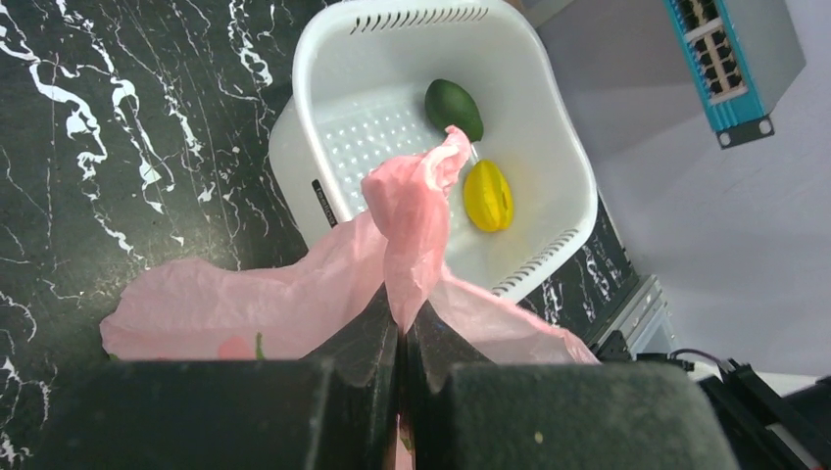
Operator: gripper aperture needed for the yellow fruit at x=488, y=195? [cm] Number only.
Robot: 6.3
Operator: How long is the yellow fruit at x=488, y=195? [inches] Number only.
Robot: 3.9
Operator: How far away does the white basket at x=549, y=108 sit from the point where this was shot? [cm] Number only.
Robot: 51.5
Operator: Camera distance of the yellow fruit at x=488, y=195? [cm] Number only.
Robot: 55.2
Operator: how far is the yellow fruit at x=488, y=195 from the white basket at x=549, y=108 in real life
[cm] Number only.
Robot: 12.9
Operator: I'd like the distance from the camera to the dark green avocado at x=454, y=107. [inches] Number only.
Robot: 21.0
